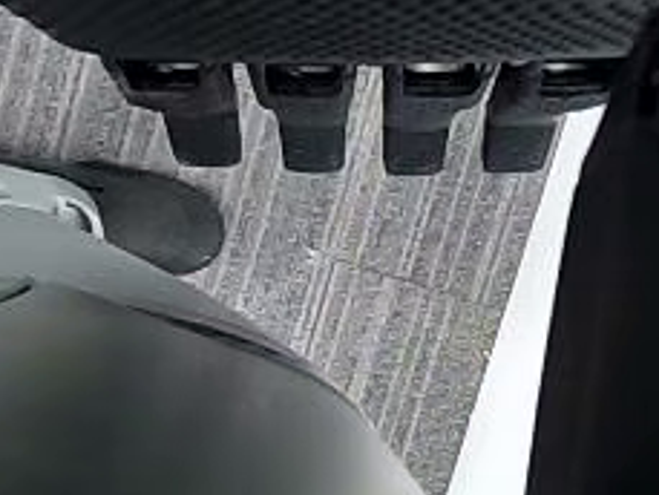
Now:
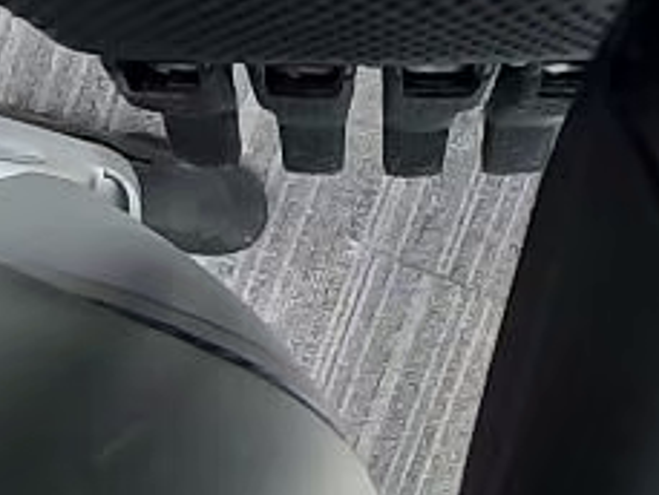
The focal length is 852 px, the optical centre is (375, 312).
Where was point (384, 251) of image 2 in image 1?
[343, 258]
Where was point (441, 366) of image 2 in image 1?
[409, 367]
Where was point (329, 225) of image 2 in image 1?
[286, 237]
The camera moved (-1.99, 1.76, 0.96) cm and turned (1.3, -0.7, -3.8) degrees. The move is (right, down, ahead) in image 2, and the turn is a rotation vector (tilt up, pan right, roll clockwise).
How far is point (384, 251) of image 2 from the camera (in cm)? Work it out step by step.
Match in image 1: (343, 258)
Lens distortion: small
Without the rotation = (343, 258) rotated by (-1.3, 0.7, 3.8) degrees = (356, 276)
Shift in x = 356 − 384 = -28 px
Pixels from centre = 356 − 375 = -19 px
Depth = (focal length × move right − pixels from centre × move ahead) / shift = (852 × (-1.99) − (-19) × 0.96) / (-28) = (-1695.48 − (-18.24)) / (-28) = -1677.24 / (-28) = 59.9 cm
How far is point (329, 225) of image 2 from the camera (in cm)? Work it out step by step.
Match in image 1: (286, 237)
Lens distortion: small
Without the rotation = (286, 237) rotated by (-1.3, 0.7, 3.8) degrees = (301, 251)
Shift in x = 301 − 329 = -28 px
Pixels from centre = 301 − 375 = -74 px
Depth = (focal length × move right − pixels from centre × move ahead) / shift = (852 × (-1.99) − (-74) × 0.96) / (-28) = (-1695.48 − (-71.04)) / (-28) = -1624.44 / (-28) = 58.0 cm
